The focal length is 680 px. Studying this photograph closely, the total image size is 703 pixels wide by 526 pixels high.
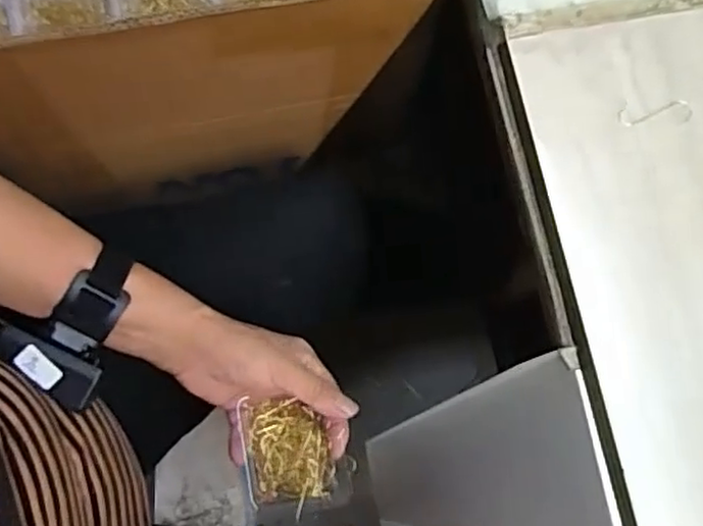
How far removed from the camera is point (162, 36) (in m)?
0.43

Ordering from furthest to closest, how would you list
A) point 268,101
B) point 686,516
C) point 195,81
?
1. point 268,101
2. point 195,81
3. point 686,516

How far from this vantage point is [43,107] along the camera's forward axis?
18.73 inches

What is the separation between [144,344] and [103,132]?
18.8cm

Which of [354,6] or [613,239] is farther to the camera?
[354,6]

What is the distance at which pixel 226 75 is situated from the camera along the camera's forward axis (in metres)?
0.49

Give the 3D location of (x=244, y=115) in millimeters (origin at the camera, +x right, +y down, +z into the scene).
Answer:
(-88, -121, 560)

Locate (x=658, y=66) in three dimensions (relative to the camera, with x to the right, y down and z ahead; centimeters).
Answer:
(17.7, -11.3, 40.2)

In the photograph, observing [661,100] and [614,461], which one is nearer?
[614,461]

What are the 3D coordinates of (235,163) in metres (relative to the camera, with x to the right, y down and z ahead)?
(-0.112, -0.095, 0.656)

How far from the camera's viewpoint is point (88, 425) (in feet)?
1.45

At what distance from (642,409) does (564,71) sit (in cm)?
19.6

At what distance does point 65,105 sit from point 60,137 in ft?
0.17

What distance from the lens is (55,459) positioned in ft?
1.33

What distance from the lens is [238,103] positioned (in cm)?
53.6

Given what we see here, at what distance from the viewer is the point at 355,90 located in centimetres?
56.6

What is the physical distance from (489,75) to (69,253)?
278 mm

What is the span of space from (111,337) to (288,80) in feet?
0.76

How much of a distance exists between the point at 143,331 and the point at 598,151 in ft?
0.98

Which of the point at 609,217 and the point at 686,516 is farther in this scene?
the point at 609,217

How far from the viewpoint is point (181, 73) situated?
0.47 m

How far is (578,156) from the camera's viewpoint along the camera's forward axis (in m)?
0.39

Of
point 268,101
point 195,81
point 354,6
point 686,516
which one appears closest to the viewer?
point 686,516
